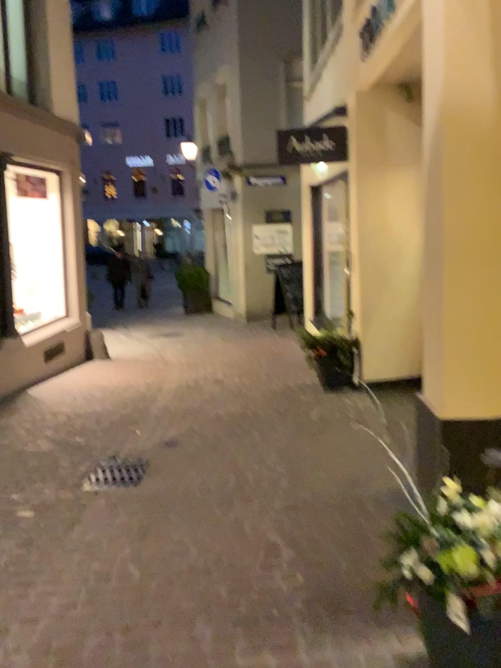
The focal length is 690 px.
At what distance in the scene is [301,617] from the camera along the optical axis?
2681mm

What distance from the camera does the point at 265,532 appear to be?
348cm

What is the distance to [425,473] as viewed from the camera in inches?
140

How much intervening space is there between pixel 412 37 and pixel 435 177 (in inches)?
31.1

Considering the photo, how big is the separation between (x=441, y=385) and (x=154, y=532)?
5.45 feet

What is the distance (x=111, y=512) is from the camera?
380cm

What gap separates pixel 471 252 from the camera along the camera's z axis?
334 cm

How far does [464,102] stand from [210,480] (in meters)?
2.54

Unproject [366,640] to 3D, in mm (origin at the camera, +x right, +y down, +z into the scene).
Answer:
(415, 1093, 2515)

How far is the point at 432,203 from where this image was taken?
11.5 feet

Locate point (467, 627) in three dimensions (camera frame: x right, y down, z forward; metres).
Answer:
(0.65, 0.87, 2.09)

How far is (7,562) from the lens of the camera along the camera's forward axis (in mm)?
3276

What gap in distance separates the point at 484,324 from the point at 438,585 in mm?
1669

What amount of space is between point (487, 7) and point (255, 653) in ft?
9.67

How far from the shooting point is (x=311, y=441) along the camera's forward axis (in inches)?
185

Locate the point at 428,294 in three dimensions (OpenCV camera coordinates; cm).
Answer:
(95, -21, 366)

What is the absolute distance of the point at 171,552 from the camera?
3286 mm
